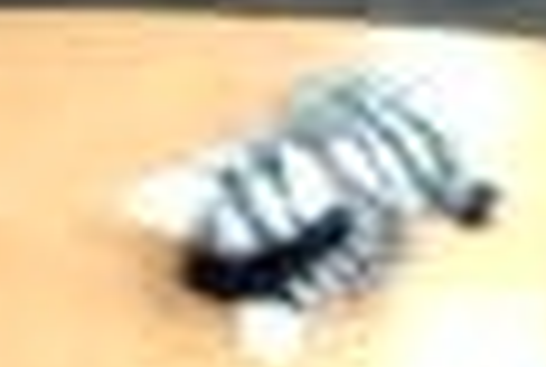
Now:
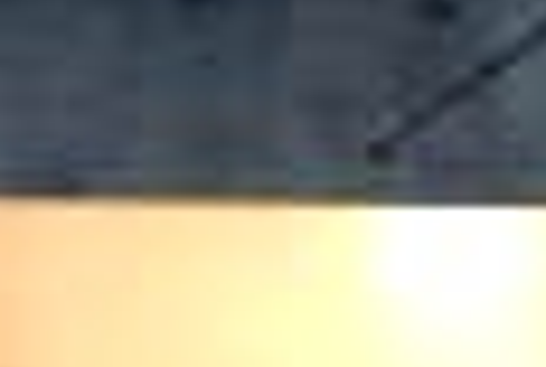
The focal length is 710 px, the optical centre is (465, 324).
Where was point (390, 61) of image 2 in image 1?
out of view
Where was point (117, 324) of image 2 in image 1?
[41, 140]
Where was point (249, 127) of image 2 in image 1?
out of view
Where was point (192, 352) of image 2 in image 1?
[119, 170]
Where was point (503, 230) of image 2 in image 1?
[462, 58]
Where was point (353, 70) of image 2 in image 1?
out of view
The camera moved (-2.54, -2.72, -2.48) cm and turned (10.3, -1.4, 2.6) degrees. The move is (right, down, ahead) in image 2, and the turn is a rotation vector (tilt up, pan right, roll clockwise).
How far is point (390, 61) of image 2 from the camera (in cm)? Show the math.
Match in image 1: out of view, so can't triangulate
Estimated depth ≈ 143.8 cm
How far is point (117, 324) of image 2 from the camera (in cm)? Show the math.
Match in image 1: (41, 140)
Lens distortion: too large to triangulate
Estimated depth ≈ 40.0 cm
